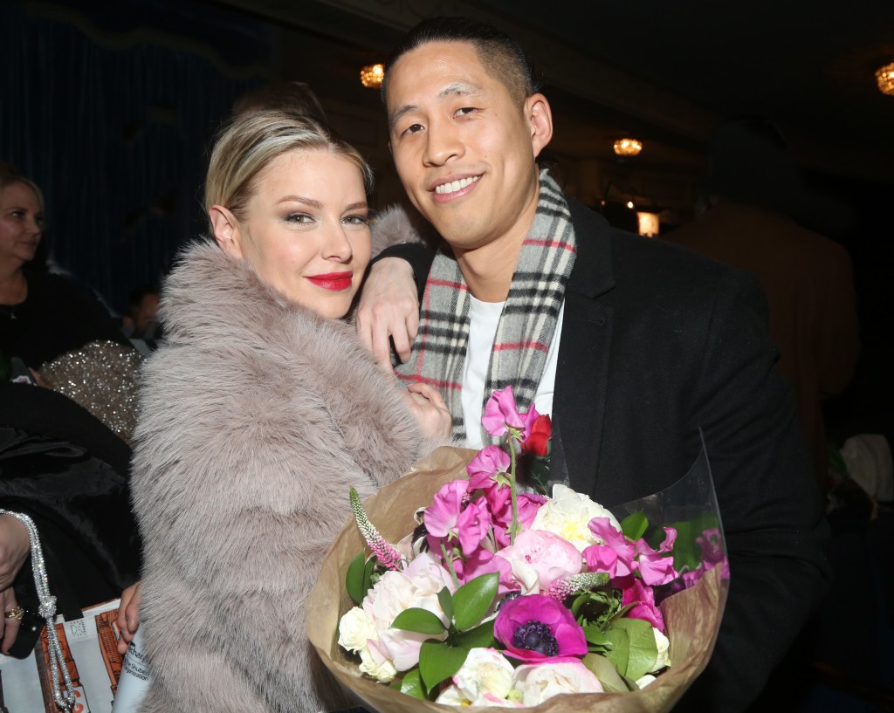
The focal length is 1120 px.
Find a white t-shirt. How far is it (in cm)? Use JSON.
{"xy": [482, 363], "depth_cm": 145.6}
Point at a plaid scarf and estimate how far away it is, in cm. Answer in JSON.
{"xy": [513, 320], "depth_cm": 139.0}
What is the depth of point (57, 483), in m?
1.404
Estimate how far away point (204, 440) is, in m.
1.187
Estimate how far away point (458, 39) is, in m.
1.399
